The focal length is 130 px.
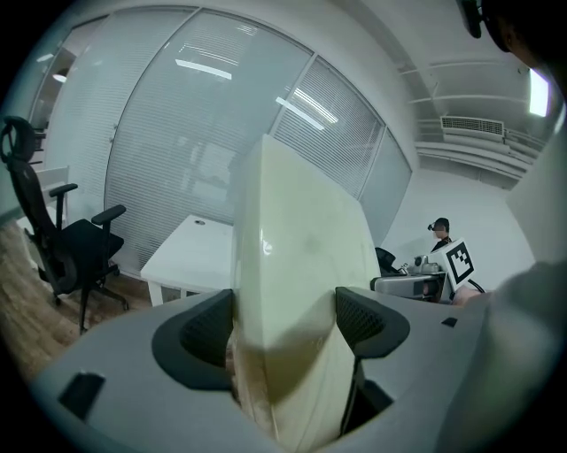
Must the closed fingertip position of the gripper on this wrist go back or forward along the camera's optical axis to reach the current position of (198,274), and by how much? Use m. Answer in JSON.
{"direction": "forward", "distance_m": 0.277}

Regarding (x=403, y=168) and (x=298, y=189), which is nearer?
(x=298, y=189)

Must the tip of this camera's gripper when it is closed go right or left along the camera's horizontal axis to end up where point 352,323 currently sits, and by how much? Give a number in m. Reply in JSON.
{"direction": "right", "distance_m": 0.035}

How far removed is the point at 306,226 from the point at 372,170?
63.88 inches

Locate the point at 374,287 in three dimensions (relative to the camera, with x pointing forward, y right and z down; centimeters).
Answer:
(15.3, 12.3, 8.6)

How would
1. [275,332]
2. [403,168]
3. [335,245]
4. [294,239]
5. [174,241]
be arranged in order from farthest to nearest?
[403,168] > [174,241] > [335,245] > [294,239] > [275,332]

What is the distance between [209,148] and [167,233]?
662 millimetres

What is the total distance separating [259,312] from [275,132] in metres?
1.023

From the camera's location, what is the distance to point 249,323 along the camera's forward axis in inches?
2.63

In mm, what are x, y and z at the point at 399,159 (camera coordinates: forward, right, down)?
(1386, 1571, -904)

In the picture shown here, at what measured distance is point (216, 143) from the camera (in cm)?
71.7

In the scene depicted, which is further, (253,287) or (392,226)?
(392,226)

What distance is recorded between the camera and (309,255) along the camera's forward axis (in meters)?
0.100

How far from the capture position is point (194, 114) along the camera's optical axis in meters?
0.589

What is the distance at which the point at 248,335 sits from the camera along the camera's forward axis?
0.215 ft

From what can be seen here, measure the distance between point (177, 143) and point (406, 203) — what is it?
2843 mm

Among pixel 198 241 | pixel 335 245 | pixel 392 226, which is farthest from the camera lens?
pixel 392 226

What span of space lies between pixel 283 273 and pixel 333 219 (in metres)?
0.076

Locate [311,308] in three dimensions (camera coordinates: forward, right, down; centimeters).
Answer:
(8.7, 2.0, 6.1)

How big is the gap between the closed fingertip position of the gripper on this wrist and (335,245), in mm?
53

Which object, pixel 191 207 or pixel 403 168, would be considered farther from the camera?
pixel 403 168

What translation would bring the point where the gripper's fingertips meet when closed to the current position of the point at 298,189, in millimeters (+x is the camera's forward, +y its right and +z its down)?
(2, 4, -84)

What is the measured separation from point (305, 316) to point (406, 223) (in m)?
2.499

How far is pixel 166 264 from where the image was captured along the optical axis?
1.163 feet

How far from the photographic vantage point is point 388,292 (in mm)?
150

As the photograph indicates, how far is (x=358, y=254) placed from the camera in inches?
5.46

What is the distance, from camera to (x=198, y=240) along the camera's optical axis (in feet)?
1.864
